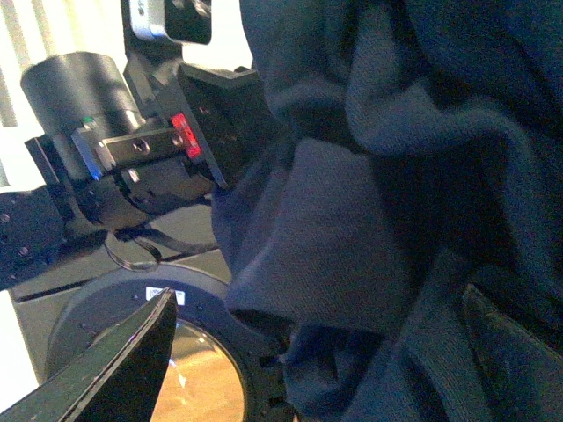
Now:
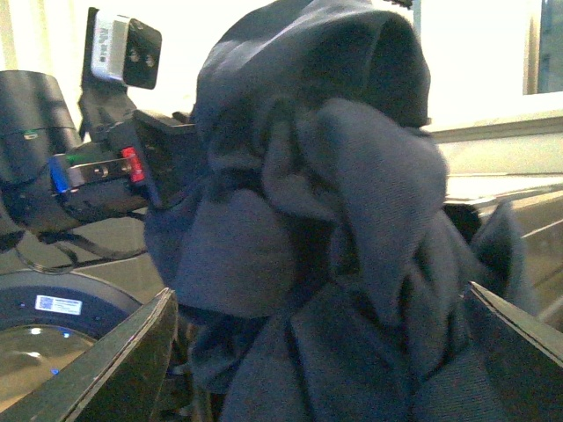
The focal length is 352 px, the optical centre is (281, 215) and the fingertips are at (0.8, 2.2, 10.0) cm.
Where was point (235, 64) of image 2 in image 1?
out of view
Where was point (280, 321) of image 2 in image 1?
[400, 343]
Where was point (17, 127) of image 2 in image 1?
[76, 117]
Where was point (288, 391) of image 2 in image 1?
out of view
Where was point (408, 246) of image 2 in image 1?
out of view
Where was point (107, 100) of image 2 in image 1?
[159, 66]
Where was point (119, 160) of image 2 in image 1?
[166, 131]
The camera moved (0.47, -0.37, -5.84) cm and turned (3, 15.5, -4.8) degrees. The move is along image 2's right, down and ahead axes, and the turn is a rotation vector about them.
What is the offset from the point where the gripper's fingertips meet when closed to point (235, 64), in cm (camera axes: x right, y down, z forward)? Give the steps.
Match in image 1: out of view, so can't triangulate
Depth by eye ≈ 15.0 cm
Right of the camera = (x - centre x) · depth / focal length = (235 - 281) · 15.0 / 352 = -2.0 cm
Down from the camera = (y - centre y) · depth / focal length = (64 - 215) · 15.0 / 352 = -6.4 cm
Offset = (right, down, depth) - fingertips = (-2.0, -6.4, 15.0) - (0.8, 2.2, 10.0) = (-2.8, -8.6, 5.0) cm
If I closed now, would that point be between the fingertips? no
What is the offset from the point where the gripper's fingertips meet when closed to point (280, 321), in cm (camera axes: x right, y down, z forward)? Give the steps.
Match in image 1: (400, 343)
Lens distortion: small
With the camera's turn undone = (400, 343) rotated by (-3, -15.5, 4.8) degrees = (291, 363)
Parallax in y = 363 - 321 = 42 px
Pixels from centre = 363 - 215 = 148 px
Depth = (focal length · move down - pixels from centre · move ahead) / parallax = (352 · (-0.37) - 148 · (-5.84)) / 42 = (-130.24 - (-864.32)) / 42 = 734.08 / 42 = 17.5 cm
Right of the camera = (x - centre x) · depth / focal length = (280 - 281) · 17.5 / 352 = 0.0 cm
Down from the camera = (y - centre y) · depth / focal length = (321 - 215) · 17.5 / 352 = 5.3 cm
Offset = (right, down, depth) - fingertips = (0.0, 5.3, 17.5) - (0.8, 2.2, 10.0) = (-0.8, 3.1, 7.5) cm
If I closed now, would that point be between the fingertips? no
